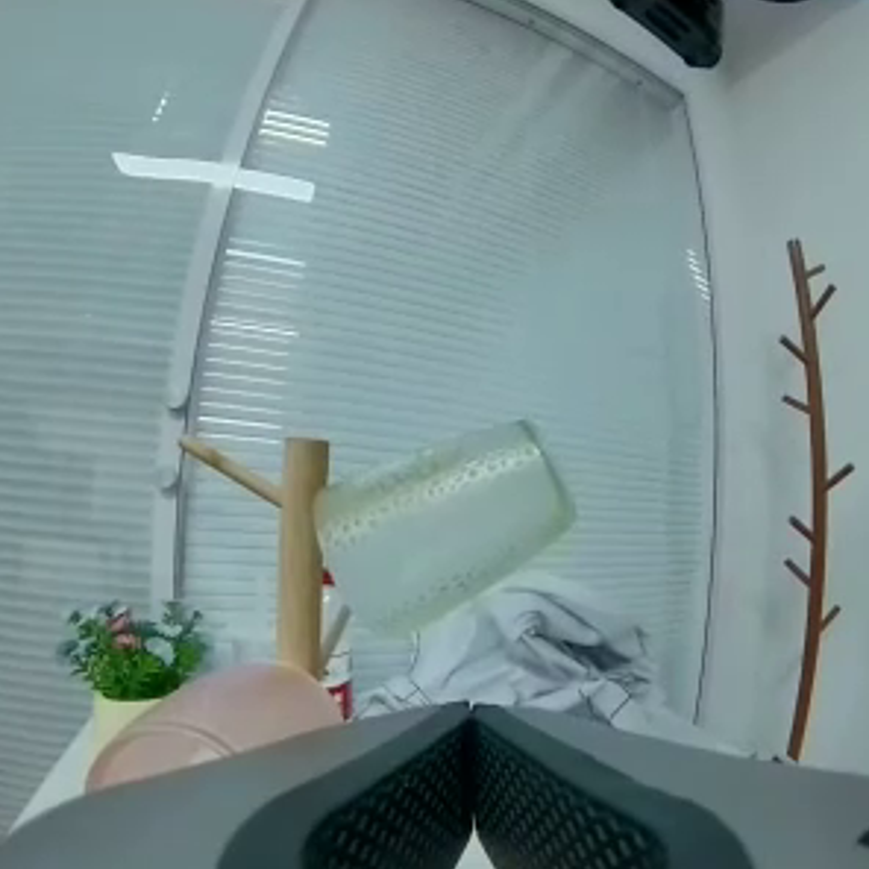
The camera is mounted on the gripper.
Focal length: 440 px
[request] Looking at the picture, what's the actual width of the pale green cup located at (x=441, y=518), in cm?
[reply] 6.5 cm
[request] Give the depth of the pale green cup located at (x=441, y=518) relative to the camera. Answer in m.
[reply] 0.170 m
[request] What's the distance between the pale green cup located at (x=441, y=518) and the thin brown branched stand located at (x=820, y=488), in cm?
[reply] 98.5 cm
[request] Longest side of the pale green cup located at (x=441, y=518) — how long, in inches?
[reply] 3.8 in
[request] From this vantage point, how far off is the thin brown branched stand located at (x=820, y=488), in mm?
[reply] 813 mm
